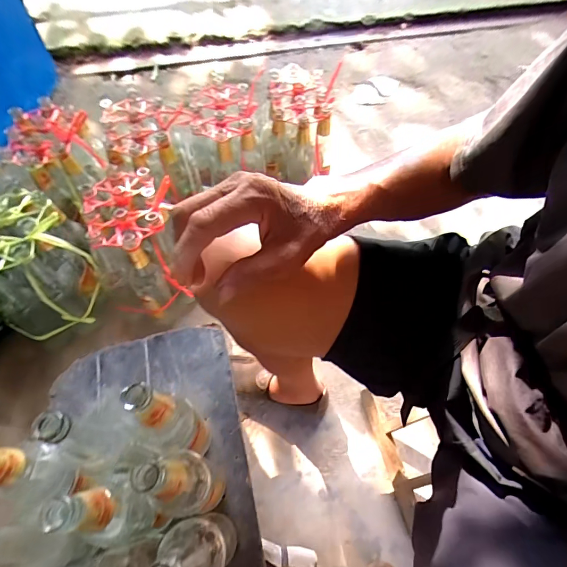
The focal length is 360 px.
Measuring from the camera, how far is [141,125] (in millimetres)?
940

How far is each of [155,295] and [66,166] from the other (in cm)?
39.7

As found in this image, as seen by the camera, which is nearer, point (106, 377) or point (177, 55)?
point (106, 377)

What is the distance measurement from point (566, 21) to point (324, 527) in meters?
2.591

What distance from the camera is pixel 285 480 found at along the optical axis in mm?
723

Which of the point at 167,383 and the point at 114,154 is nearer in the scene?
the point at 167,383

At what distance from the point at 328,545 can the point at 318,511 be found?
60mm

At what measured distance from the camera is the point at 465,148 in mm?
374

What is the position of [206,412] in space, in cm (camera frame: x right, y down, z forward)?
(-12.3, 21.0, 57.1)

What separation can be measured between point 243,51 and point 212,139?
2.745 feet

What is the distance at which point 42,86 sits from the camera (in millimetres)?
1420

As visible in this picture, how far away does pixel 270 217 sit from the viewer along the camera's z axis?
0.285 metres

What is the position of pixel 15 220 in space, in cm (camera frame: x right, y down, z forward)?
(-54.3, -12.3, 76.8)

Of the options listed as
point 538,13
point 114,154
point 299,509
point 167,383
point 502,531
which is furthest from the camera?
point 538,13

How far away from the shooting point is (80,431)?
1.840 ft

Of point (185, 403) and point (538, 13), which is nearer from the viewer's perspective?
point (185, 403)

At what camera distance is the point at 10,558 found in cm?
30.7

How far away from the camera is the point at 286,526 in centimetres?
67.8

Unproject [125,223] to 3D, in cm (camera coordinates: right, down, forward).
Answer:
(-31.6, -11.6, 75.3)

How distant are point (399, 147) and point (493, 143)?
111.9 centimetres

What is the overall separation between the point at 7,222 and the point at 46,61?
991 mm

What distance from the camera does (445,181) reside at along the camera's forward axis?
0.379m

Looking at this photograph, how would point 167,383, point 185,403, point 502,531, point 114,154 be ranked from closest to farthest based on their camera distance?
point 502,531
point 185,403
point 167,383
point 114,154
